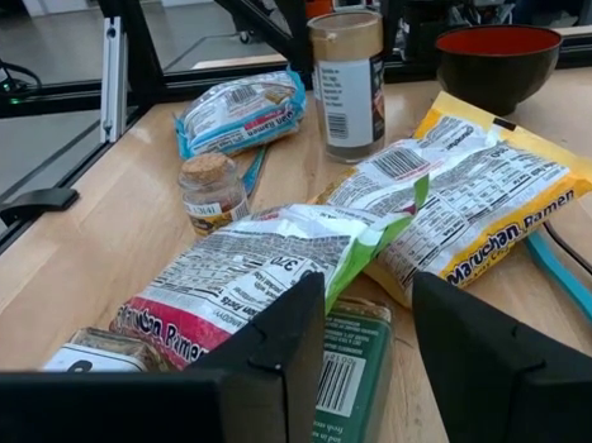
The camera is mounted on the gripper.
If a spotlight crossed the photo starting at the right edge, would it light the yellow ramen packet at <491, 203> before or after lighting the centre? before
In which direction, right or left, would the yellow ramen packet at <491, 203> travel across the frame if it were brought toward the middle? left
